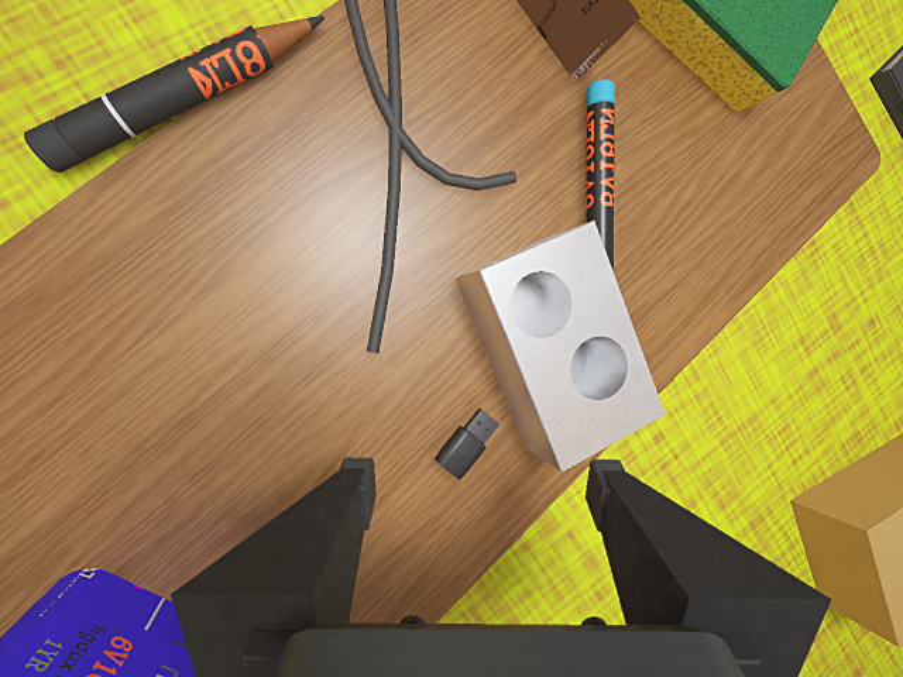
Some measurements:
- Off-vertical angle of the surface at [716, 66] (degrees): 0
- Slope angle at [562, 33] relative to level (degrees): 90
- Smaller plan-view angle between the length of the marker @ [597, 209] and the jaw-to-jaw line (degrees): 89
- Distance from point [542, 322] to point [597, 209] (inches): 2.4
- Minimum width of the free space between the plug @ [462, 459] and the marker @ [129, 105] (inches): 6.7
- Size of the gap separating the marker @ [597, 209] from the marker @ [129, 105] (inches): 4.9
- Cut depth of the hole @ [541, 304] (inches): 1.0
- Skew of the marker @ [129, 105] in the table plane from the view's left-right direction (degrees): 32
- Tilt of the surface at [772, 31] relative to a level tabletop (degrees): 0
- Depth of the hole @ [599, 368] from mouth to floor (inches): 1.4
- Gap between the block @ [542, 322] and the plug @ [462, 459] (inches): 0.4
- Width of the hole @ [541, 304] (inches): 1.1
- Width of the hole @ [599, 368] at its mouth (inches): 1.1
